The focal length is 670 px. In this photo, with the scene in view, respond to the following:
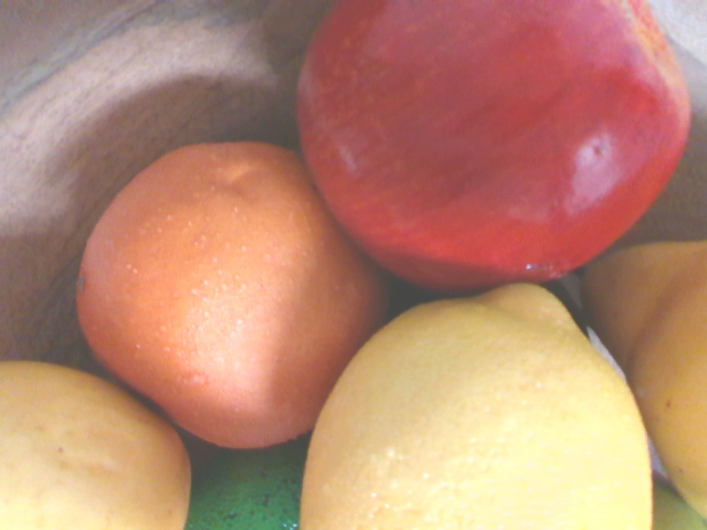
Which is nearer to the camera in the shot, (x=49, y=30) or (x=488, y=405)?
(x=488, y=405)

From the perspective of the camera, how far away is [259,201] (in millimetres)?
133

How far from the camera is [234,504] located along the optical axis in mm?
150

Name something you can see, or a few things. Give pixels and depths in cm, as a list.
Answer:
- yellow lemon [474,419]: 10.0 cm
- orange [220,286]: 12.9 cm
- red apple [486,134]: 11.1 cm

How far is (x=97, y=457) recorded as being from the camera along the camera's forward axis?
0.129m

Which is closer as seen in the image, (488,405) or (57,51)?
(488,405)

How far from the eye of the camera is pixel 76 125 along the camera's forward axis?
0.151 meters

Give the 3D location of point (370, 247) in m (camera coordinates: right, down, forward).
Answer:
(0.003, -0.002, 0.127)

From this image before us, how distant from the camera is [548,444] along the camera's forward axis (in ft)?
0.325

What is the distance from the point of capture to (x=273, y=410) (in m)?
0.135

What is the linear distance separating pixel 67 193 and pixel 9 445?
59 millimetres

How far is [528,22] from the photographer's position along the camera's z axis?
109mm

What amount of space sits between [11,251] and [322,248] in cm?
7.6

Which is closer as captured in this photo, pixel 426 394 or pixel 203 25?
pixel 426 394

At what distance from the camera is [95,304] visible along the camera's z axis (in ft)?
0.442

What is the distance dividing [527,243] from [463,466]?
40 millimetres

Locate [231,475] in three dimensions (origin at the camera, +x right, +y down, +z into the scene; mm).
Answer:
(-28, 50, 155)

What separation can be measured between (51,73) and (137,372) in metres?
0.066
